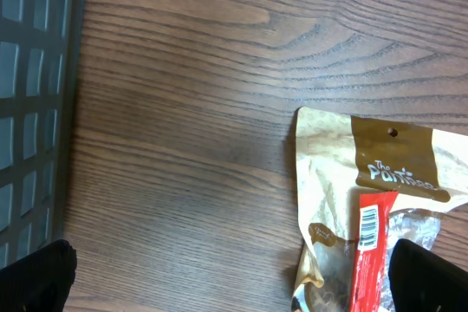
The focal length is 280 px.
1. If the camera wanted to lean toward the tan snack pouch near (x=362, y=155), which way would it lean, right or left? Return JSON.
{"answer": "right"}
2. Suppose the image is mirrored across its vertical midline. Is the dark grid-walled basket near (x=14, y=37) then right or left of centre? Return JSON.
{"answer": "right"}
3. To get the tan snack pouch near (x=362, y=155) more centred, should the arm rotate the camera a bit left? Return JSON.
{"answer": "no"}
